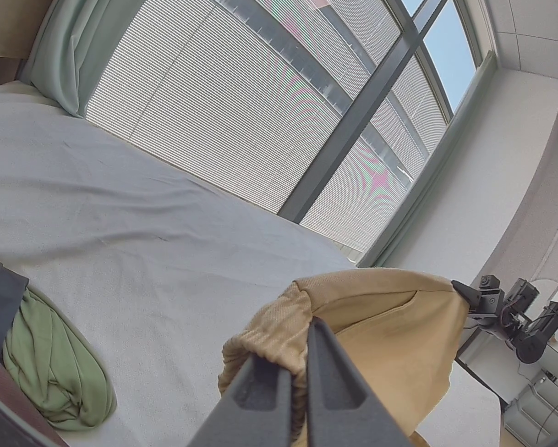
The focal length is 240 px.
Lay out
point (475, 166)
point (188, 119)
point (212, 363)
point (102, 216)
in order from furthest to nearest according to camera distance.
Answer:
point (475, 166), point (188, 119), point (102, 216), point (212, 363)

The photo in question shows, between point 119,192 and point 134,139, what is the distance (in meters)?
0.578

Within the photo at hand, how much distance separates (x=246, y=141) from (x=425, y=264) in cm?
178.0

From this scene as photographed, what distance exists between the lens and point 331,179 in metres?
1.557

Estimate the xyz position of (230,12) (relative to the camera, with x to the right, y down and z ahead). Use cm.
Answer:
(-24.3, -96.4, 83.3)

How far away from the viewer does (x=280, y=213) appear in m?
1.622

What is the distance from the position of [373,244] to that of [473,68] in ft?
7.380

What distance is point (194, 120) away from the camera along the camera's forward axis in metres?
1.048

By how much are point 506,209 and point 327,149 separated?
1603 mm

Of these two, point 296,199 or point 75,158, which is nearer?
point 75,158

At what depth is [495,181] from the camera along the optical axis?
1.557 metres

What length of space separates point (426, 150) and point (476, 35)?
148.0 cm

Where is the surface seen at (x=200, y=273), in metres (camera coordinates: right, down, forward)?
(-0.171, 0.109, 0.506)

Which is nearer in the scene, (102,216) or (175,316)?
(175,316)

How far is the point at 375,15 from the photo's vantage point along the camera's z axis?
1.146 metres

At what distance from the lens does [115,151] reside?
71.1cm

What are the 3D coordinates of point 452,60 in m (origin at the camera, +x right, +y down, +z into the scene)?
(1.633, -1.489, 1.562)

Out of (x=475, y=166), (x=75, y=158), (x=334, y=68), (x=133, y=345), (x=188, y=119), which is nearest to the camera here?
(x=133, y=345)

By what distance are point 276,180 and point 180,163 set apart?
0.602m

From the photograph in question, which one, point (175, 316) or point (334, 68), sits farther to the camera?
point (334, 68)

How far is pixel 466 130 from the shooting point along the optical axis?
1813 millimetres

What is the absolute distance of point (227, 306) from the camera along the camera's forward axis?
46.9 centimetres

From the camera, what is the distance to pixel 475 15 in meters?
1.298
